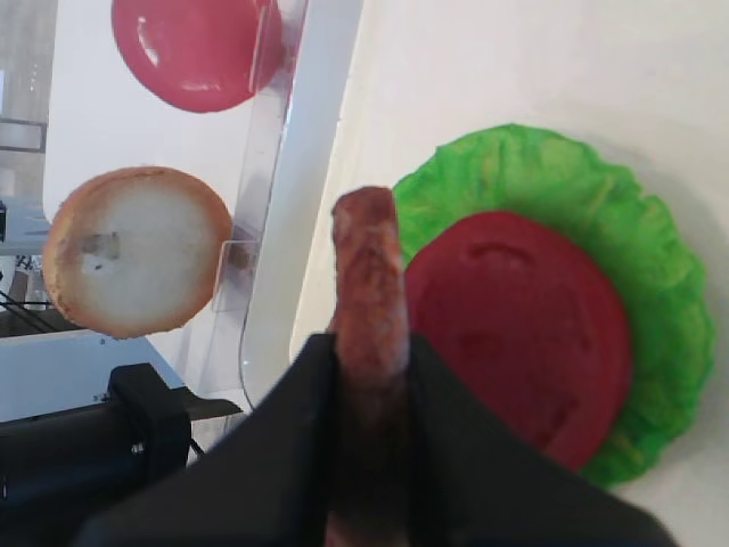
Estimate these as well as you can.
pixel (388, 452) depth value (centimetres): 10.0
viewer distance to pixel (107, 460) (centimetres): 40.5
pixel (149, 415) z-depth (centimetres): 41.6
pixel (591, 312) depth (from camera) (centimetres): 14.5
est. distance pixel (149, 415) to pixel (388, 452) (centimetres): 36.6
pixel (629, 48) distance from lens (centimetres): 16.7
